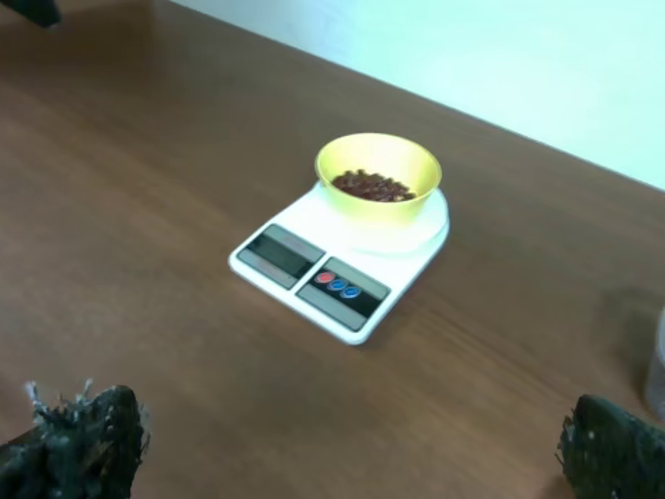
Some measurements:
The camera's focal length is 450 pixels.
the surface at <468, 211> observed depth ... 0.535 m
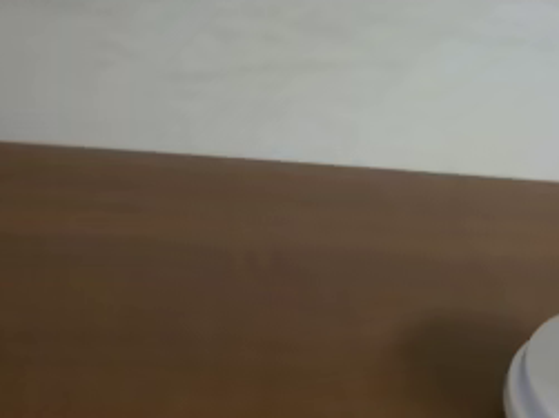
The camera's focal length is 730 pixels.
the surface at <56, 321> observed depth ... 0.402 m
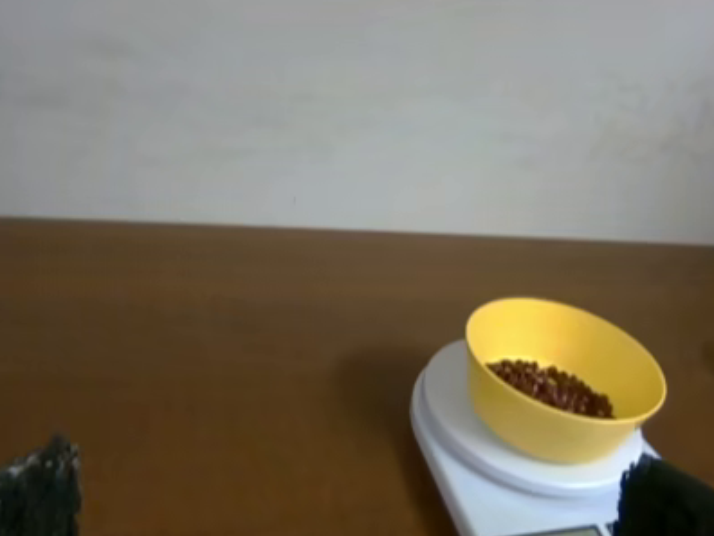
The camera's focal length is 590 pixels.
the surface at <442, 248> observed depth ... 0.671 m
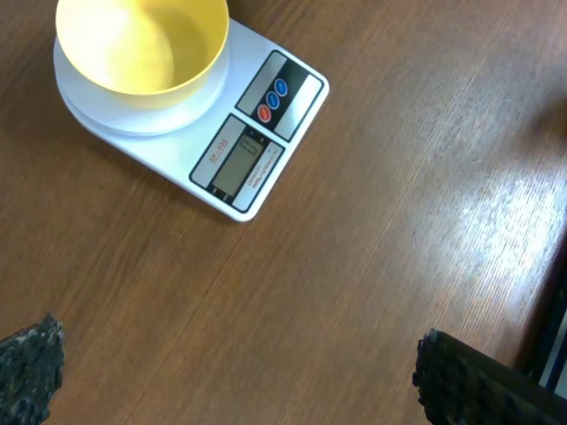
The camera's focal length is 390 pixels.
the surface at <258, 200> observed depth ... 0.317 m
